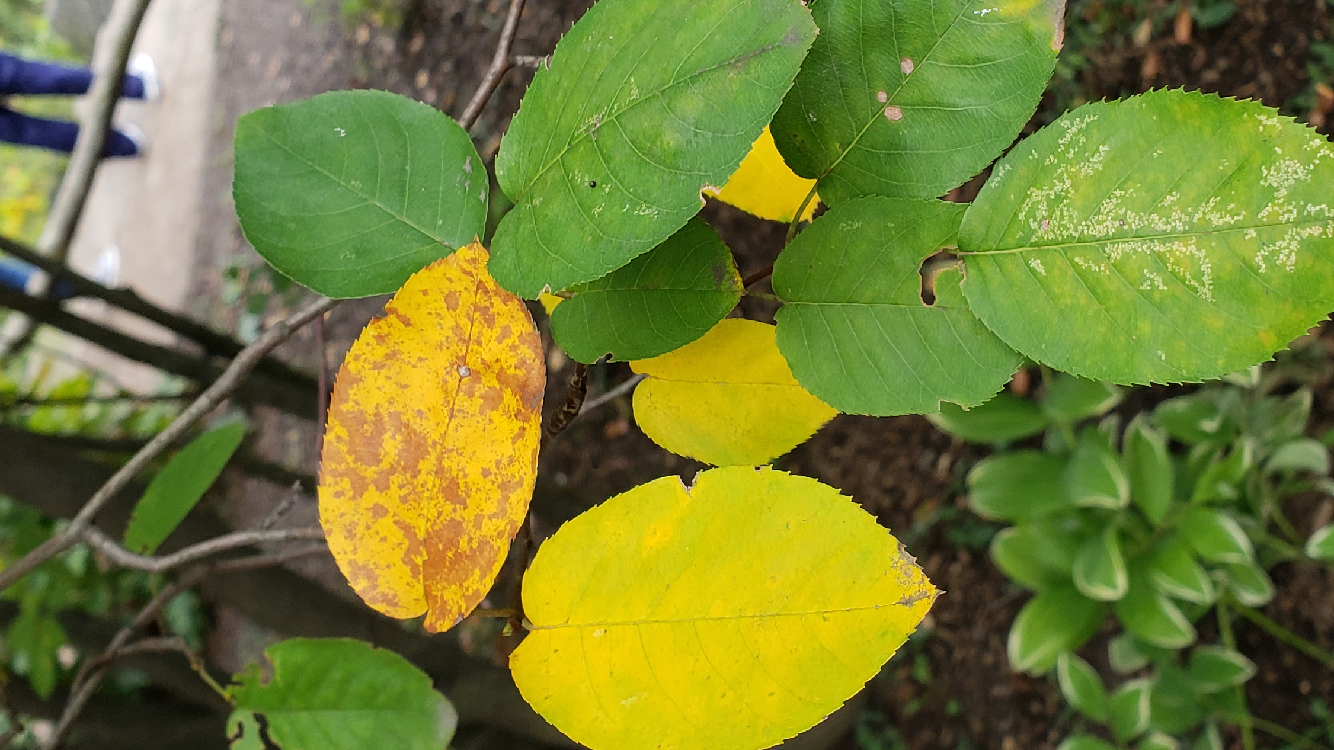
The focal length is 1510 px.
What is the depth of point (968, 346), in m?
0.296
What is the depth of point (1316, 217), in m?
0.265
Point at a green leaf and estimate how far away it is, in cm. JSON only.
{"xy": [1170, 235], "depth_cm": 27.6}
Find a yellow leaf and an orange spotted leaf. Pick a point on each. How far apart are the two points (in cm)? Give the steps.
Yellow leaf: pixel (714, 615), depth ≈ 28.1 cm
Orange spotted leaf: pixel (434, 441), depth ≈ 29.3 cm
Offset in the image plane ≈ 6.3 cm
Depth offset = 29.3 − 28.1 = 1.2 cm
Total distance = √(offset in the image plane² + depth offset²) = √(6.3² + 1.2²) = 6.4 cm
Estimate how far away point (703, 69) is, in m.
0.273
